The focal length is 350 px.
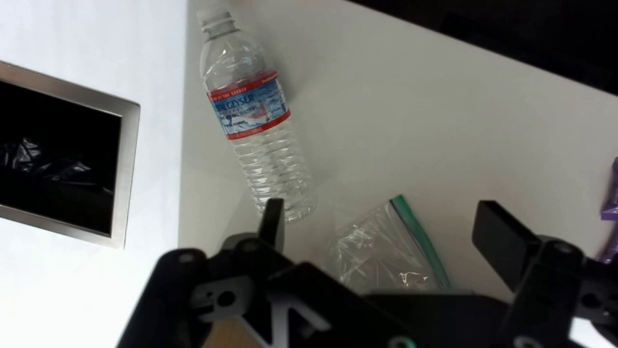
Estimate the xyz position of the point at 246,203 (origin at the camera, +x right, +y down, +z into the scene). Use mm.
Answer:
(-70, 30, 391)

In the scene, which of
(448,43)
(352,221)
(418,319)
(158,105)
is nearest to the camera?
(418,319)

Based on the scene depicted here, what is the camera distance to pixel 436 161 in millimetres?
360

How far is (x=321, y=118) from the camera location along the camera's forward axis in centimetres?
34.9

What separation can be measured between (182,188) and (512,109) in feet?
1.13

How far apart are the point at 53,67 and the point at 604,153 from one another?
544 mm

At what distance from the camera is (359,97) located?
1.111ft

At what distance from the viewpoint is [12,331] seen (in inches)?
19.56

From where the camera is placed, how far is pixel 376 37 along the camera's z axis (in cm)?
31.7

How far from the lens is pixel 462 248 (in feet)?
1.31

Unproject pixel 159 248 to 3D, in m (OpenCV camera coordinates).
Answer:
(-0.181, 0.087, 0.423)

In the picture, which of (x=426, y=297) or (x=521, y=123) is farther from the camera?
(x=521, y=123)

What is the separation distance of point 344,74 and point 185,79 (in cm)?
15.2

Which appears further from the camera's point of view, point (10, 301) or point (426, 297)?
point (10, 301)

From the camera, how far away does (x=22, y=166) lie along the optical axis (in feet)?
1.27

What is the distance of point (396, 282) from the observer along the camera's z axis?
412 mm

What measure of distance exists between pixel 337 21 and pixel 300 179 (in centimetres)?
14.9

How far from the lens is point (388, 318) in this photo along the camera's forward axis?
0.08 meters

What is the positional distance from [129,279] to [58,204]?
4.77 inches

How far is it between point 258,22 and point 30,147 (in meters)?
0.28

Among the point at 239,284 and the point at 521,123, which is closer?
the point at 239,284

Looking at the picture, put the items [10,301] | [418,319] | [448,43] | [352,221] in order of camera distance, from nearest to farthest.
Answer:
1. [418,319]
2. [448,43]
3. [352,221]
4. [10,301]

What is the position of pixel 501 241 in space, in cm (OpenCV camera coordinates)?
(7.4, 2.6, 13.8)
